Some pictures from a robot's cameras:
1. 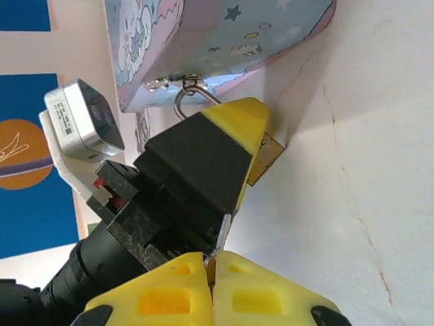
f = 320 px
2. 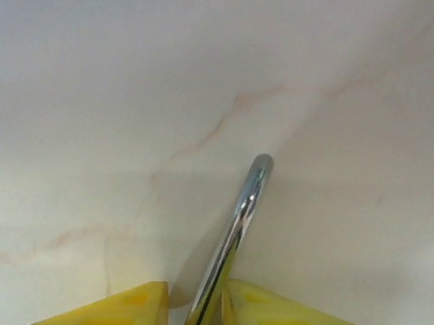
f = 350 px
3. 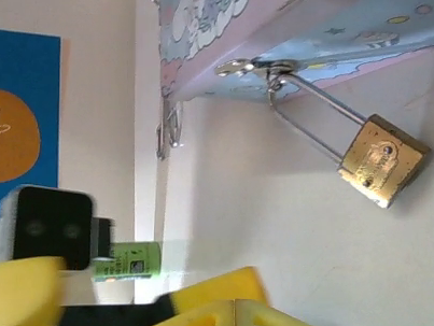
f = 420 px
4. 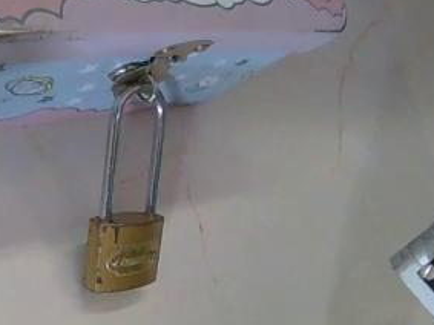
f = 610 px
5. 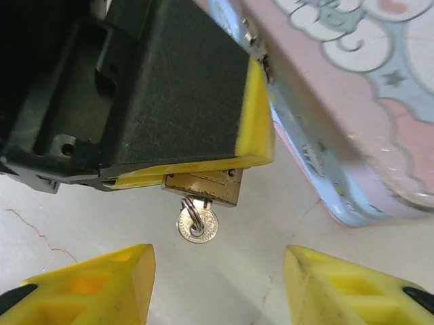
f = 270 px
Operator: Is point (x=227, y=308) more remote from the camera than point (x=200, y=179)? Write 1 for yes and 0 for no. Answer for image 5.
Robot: 1
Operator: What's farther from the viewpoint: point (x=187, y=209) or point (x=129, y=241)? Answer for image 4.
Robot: point (x=187, y=209)
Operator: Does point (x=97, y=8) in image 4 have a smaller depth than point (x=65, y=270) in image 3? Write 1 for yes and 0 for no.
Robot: 1
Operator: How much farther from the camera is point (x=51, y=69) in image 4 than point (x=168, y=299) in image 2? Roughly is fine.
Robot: 8 cm
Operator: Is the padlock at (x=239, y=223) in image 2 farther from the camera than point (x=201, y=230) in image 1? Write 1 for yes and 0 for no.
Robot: 0
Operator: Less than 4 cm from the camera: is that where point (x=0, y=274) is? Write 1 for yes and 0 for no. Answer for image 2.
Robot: 0
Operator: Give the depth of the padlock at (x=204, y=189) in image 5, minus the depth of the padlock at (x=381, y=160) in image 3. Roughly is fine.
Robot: -6 cm
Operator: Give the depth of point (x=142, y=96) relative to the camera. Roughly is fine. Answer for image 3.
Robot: 70 cm
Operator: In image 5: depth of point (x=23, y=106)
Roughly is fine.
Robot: 6 cm
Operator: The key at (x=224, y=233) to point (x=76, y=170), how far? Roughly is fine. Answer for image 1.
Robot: 9 cm
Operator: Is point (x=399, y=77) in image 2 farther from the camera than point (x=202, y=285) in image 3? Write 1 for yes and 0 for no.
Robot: 0
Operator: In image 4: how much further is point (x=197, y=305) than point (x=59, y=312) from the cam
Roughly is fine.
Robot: 5 cm
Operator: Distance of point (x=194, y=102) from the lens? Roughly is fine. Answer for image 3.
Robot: 44 cm
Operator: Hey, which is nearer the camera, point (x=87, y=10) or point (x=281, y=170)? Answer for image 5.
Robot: point (x=87, y=10)
